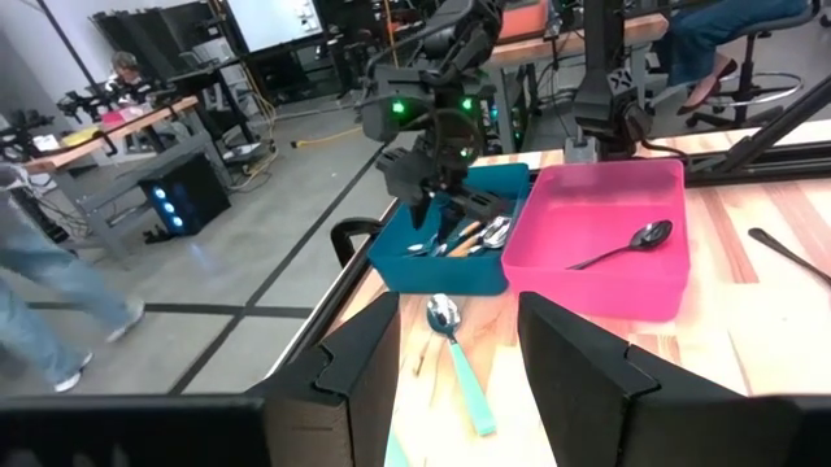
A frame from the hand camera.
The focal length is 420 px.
Q: Q: how far are the fingertips from the teal-handled spoon at (456, 353), in inches? Reply in plain English.
A: 14.2 inches away.
